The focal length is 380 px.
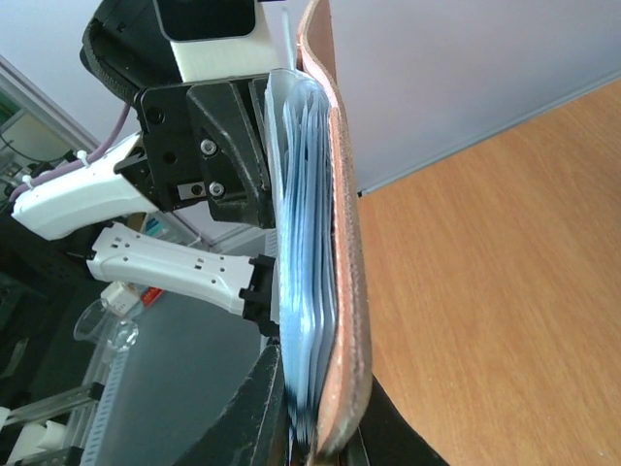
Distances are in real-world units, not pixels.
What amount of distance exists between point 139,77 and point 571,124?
23.40 inches

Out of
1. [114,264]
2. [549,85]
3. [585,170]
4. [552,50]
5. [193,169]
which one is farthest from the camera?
[549,85]

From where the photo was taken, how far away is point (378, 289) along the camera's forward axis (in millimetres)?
560

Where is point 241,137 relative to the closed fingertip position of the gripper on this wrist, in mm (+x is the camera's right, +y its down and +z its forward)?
(-26, -69, 49)

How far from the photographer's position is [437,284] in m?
0.52

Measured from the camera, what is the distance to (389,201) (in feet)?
2.17

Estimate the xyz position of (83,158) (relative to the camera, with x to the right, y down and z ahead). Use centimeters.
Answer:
(-22.1, -7.1, 37.4)

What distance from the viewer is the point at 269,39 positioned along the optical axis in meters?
0.18

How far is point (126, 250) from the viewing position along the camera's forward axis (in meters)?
0.46

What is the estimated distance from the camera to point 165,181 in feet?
0.67

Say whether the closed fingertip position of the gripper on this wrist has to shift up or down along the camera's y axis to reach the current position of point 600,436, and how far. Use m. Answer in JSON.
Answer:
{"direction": "down", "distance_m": 0.150}

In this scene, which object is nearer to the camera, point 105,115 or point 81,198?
point 81,198

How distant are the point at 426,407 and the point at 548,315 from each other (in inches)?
6.71

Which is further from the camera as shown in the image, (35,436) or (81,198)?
(35,436)

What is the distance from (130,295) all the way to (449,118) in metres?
0.75

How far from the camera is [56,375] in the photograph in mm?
2174

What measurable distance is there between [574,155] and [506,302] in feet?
0.80

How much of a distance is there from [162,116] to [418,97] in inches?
22.10

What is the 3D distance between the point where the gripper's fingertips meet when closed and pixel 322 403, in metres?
0.03

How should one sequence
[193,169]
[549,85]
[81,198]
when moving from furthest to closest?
1. [549,85]
2. [81,198]
3. [193,169]

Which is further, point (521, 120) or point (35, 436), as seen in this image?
point (35, 436)

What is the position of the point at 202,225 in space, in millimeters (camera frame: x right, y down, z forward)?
(-229, -10, 829)

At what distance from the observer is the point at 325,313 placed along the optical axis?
66mm

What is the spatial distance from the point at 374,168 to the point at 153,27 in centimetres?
56.6

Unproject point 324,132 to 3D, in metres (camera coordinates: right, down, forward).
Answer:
(0.004, -0.021, 0.084)

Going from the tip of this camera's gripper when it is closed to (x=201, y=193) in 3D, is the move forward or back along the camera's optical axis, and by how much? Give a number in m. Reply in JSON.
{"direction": "forward", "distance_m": 0.116}

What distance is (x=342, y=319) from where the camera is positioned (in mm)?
64
